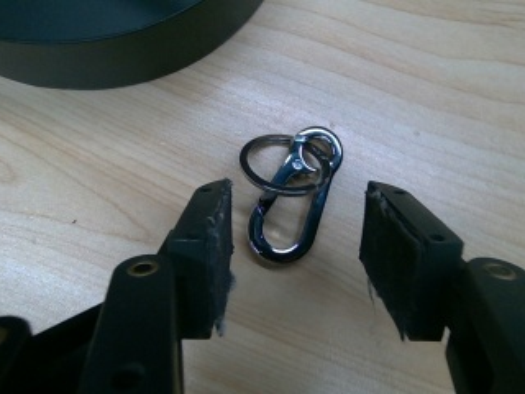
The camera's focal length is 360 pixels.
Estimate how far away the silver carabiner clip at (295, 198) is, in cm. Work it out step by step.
True span ≈ 4.2 cm
Opposite edges: (289, 136), (302, 255)
Apparent span = sqrt((302 - 289)^2 + (255 - 136)^2) = 120 px
Distance = focal length * true span / apparent span = 360 * 4.2 / 120 = 12.6 cm
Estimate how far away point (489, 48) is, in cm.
14.1
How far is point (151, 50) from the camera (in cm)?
10.8
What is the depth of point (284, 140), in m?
0.126
